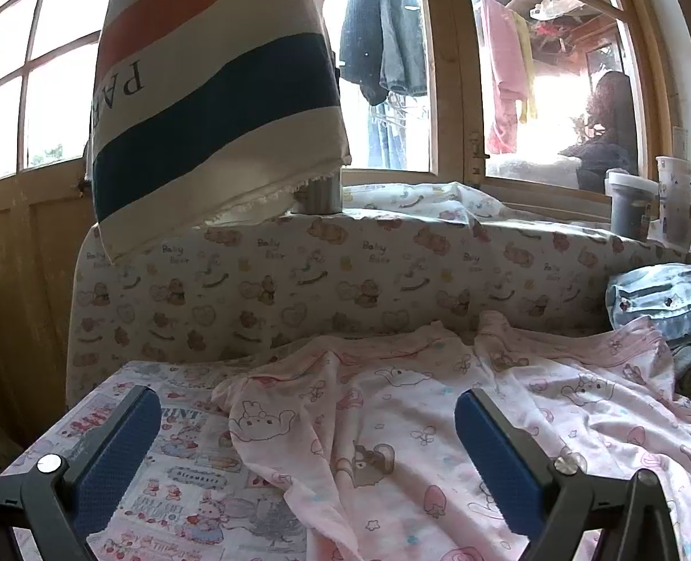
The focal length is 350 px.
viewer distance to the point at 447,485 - 7.6 inches
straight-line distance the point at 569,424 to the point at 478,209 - 12.7 inches
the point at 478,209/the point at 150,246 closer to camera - The point at 150,246
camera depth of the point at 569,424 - 9.6 inches
